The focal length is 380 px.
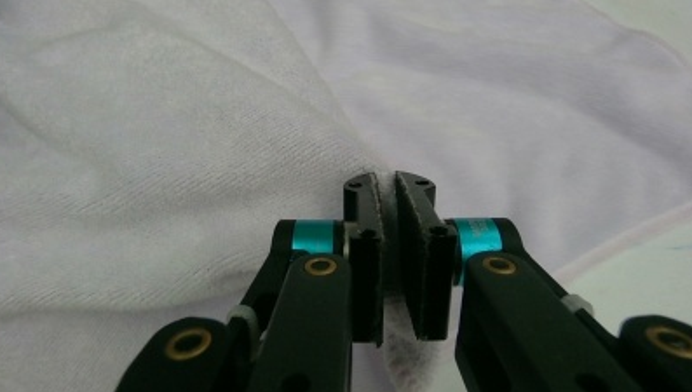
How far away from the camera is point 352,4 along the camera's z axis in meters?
0.241

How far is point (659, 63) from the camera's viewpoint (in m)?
0.214

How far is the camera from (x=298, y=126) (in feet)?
0.441

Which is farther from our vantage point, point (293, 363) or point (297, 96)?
point (297, 96)

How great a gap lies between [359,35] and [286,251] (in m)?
0.181

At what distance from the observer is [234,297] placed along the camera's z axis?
14.0cm

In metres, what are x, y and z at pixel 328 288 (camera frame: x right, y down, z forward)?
(-0.003, 0.016, 0.064)

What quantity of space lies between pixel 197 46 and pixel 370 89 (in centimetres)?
8.8

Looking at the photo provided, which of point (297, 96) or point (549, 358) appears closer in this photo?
point (549, 358)

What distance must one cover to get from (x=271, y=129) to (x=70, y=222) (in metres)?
0.088

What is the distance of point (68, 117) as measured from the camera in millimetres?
166

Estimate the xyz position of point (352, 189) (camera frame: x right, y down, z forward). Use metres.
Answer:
(0.002, -0.002, 0.105)

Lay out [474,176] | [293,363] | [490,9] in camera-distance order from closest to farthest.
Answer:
[293,363]
[474,176]
[490,9]

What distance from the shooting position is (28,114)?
17.0cm

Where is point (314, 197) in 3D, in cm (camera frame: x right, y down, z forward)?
(-1.1, 0.1, 13.9)

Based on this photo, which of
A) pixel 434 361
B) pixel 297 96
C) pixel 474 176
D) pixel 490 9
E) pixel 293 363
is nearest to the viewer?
pixel 293 363

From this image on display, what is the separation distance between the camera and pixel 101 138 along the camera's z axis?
160 millimetres

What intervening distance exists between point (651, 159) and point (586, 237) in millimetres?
60

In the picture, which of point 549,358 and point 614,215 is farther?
point 614,215

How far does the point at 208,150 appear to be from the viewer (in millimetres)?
140

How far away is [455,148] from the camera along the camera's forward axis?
0.187 meters

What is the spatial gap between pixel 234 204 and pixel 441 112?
11.8cm

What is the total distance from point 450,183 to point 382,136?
0.041 meters
